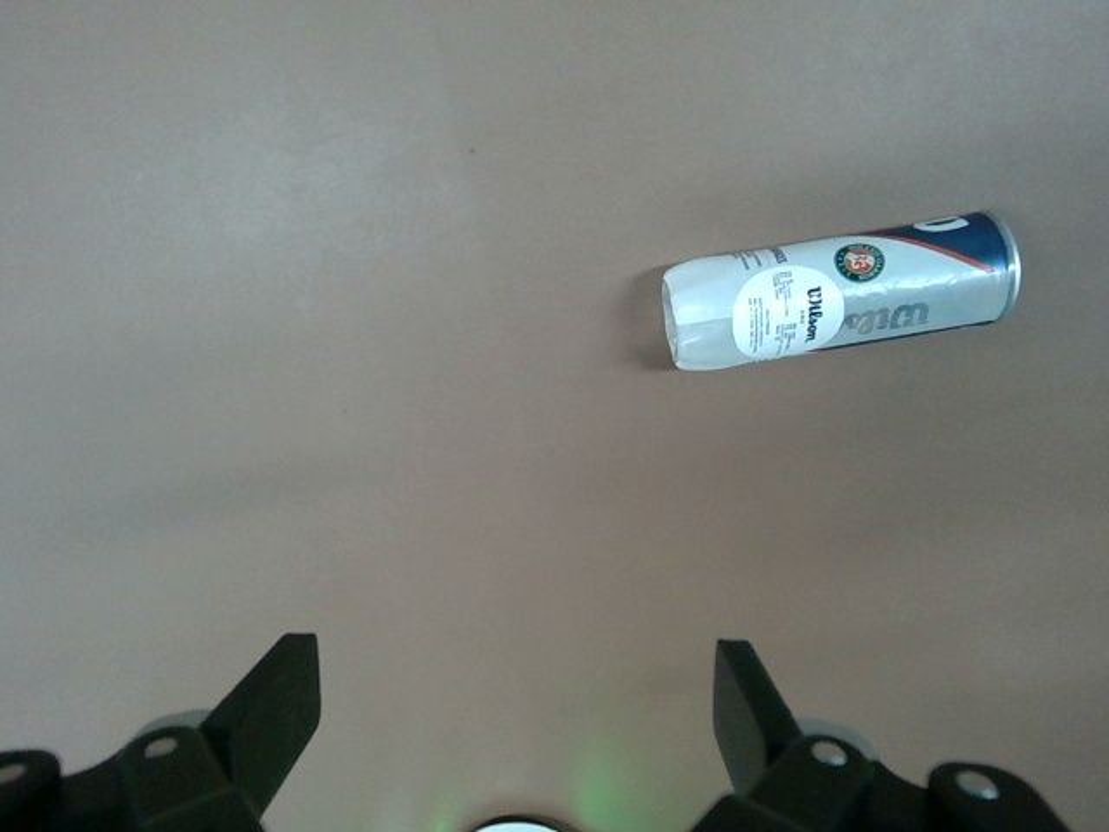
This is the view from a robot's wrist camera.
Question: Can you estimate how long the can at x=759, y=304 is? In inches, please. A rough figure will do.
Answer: I'd put the can at x=759, y=304 at 9 in.

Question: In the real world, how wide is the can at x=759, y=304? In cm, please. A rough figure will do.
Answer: roughly 7 cm

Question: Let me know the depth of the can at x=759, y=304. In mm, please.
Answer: It's 418 mm away.

